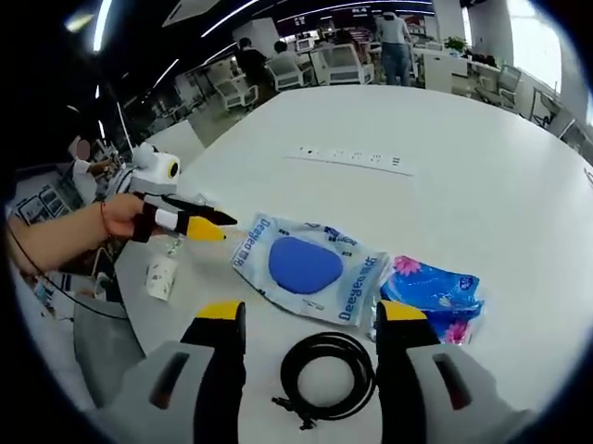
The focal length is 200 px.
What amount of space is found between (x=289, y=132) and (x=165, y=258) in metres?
0.47

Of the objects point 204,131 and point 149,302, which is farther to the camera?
point 204,131

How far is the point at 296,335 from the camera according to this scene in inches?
8.28

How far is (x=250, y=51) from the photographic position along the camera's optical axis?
96.50 inches

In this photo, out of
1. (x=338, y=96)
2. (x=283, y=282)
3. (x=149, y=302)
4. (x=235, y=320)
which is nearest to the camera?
(x=235, y=320)

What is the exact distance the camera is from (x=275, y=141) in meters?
0.54

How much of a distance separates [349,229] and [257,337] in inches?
8.06

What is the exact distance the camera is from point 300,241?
284mm

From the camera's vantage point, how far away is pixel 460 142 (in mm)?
343

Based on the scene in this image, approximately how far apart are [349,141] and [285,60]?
8.504 ft

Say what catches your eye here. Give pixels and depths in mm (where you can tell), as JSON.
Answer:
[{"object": "white table", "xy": [482, 176]}, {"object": "built-in socket strip", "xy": [350, 158], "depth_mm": 396}, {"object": "coiled black cable", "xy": [326, 373]}, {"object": "blue floral pack", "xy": [429, 299], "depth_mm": 183}, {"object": "white-and-blue packet", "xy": [309, 268], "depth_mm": 253}, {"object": "white bench", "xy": [518, 184]}]

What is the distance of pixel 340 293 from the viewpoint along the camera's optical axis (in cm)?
22.0

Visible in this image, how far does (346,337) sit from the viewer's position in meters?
0.19

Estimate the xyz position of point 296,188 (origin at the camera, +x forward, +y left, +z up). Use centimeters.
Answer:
(38.0, 2.2, 5.3)

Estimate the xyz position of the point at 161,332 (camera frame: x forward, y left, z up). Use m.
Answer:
(0.242, 0.277, -0.224)

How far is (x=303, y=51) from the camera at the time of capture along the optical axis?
8.340 ft

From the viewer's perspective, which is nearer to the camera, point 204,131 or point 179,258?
point 179,258

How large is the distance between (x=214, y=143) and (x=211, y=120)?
418.0 cm
